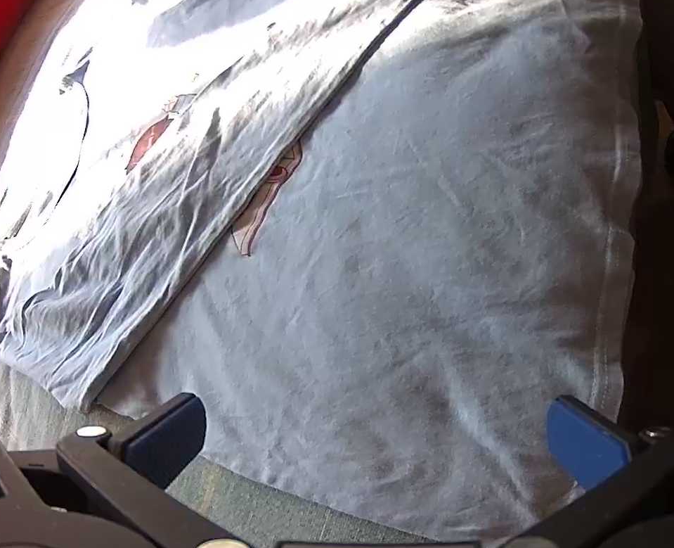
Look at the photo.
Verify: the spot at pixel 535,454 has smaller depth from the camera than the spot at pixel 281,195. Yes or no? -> Yes.
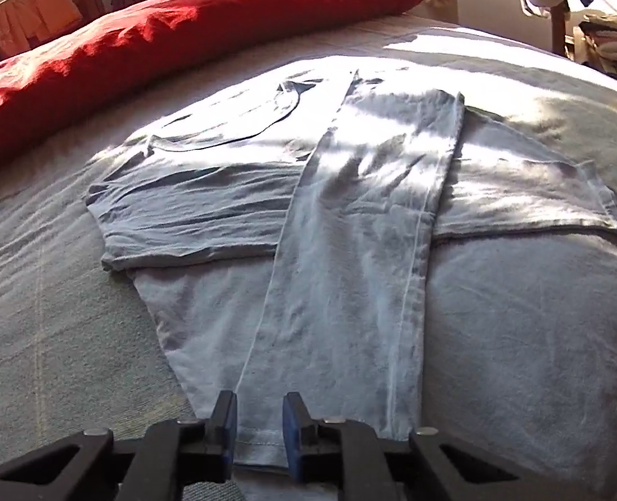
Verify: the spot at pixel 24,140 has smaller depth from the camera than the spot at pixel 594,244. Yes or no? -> No.
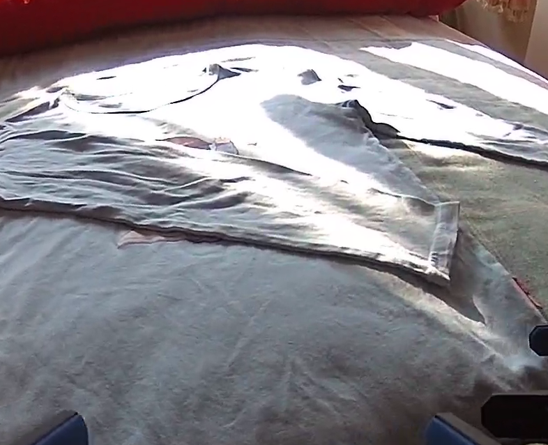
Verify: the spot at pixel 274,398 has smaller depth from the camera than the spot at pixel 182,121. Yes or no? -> Yes.
